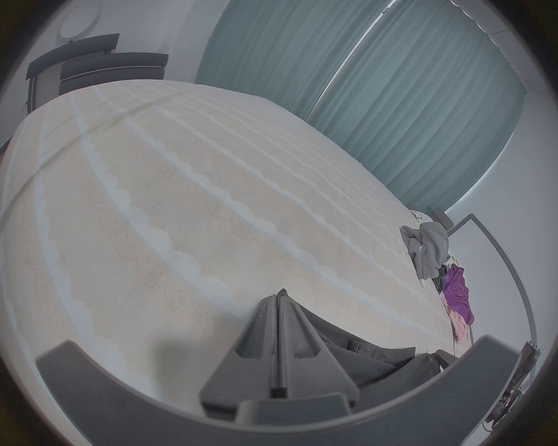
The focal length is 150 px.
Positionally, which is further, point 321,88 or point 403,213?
point 321,88

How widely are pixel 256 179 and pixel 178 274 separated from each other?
147 mm

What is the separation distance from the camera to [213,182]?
0.155m

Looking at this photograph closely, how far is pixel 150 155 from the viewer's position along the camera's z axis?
0.439 feet

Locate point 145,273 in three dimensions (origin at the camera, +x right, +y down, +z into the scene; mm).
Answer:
(-87, 33, 76)

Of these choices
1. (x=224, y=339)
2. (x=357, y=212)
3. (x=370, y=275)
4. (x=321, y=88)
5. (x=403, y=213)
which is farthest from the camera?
(x=321, y=88)

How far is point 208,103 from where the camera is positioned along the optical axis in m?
0.326

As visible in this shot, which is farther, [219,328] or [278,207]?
[278,207]

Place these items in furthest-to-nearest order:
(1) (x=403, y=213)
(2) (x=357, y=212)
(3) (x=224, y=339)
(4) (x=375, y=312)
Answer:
(1) (x=403, y=213) → (2) (x=357, y=212) → (4) (x=375, y=312) → (3) (x=224, y=339)

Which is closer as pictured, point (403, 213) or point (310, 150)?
point (310, 150)

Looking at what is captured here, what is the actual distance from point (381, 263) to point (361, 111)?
140.9 centimetres

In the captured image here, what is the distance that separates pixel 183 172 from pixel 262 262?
0.418ft

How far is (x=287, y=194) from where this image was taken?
0.207 m

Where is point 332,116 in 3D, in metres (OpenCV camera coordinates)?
(0.490, -0.958, 1.138)

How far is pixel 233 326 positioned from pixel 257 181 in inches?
6.44

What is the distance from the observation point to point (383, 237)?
0.296 m

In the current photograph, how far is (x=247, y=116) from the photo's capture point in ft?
1.217

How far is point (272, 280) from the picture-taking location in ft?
0.390

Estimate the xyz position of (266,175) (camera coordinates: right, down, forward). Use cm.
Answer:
(-1.8, -6.9, 21.3)

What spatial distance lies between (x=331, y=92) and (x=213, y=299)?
5.253 feet

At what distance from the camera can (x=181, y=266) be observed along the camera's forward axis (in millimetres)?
92

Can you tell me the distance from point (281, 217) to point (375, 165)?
1.475 m

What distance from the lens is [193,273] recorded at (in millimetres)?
93
